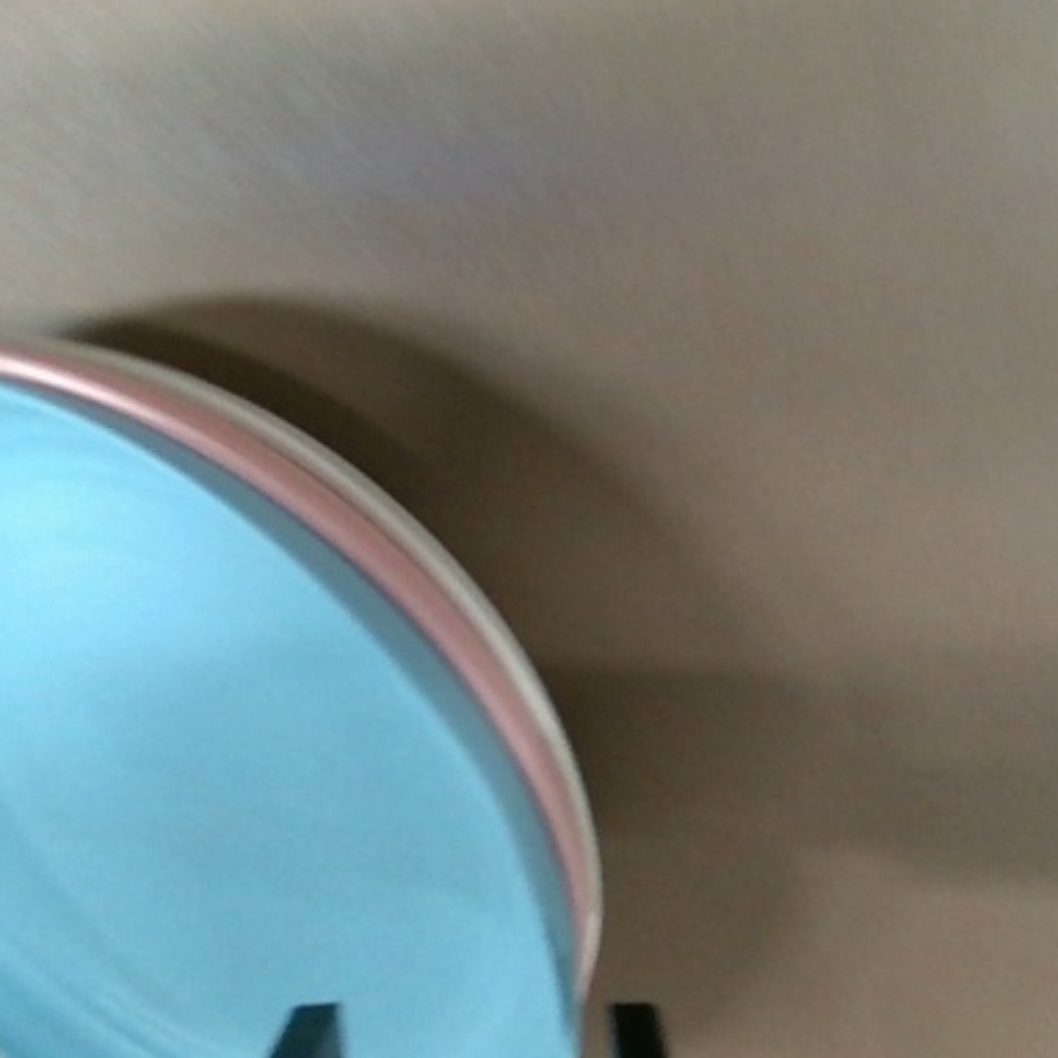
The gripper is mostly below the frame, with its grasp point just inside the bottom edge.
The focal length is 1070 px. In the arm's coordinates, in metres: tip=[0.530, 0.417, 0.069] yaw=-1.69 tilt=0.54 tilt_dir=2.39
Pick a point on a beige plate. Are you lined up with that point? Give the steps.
Beige plate: pixel (589, 877)
Where the gripper would land: (597, 796)
Error right in the picture ≈ 0.010 m
Error up in the picture ≈ 0.017 m (measured in the arm's xy plane; from this camera angle, the point appears below the landing spot)
Picture right, in the arm's axes = (cos(yaw), sin(yaw)) = (cos(-1.69), sin(-1.69)) = (-0.119, -0.993)
Picture up, in the arm's axes = (-sin(yaw), cos(yaw)) = (0.993, -0.119)
Move = error right · picture right + error up · picture up = 0.010 · (-0.119, -0.993) + 0.017 · (0.993, -0.119) = (0.016, -0.012) m
Goal = tip + move = (0.530, 0.417) + (0.016, -0.012) = (0.546, 0.405) m
Distance to move = √(0.016² + (-0.012)²) = 0.02000 m
Lined up (within 0.02 m)? 0.02000 ≥ 0.02, so no
